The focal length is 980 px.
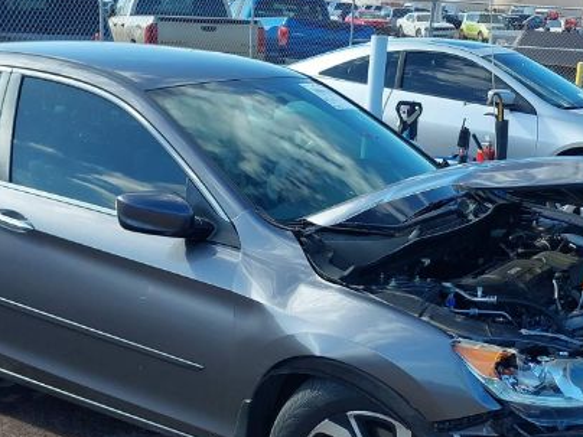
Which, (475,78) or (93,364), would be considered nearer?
(93,364)

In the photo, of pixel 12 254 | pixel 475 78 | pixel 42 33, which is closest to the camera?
pixel 12 254

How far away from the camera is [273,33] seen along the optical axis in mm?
16433

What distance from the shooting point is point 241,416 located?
3.57 meters

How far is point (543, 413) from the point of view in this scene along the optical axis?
305cm

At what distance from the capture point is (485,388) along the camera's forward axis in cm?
305

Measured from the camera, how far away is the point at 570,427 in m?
3.05

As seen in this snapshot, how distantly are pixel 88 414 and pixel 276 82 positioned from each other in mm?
1810

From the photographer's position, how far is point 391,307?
10.7 ft

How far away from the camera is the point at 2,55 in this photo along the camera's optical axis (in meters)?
4.57

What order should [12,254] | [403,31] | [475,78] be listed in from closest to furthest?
[12,254] → [475,78] → [403,31]

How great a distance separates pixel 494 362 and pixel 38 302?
1.95 m

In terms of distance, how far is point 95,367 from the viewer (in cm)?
395

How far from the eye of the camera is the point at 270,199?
385 centimetres

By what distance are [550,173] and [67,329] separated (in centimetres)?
200

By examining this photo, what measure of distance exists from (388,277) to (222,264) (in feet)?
2.01

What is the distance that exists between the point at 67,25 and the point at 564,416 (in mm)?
13068

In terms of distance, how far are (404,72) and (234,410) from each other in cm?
660

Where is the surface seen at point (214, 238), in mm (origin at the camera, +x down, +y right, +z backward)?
(77, -288, -3677)

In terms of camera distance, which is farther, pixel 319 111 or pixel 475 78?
pixel 475 78

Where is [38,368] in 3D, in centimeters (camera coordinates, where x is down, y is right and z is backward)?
(64, -108, -415)

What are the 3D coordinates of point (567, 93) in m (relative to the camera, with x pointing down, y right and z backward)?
(-1.19, 2.64, -9.56)

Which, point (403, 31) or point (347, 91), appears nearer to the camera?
point (347, 91)
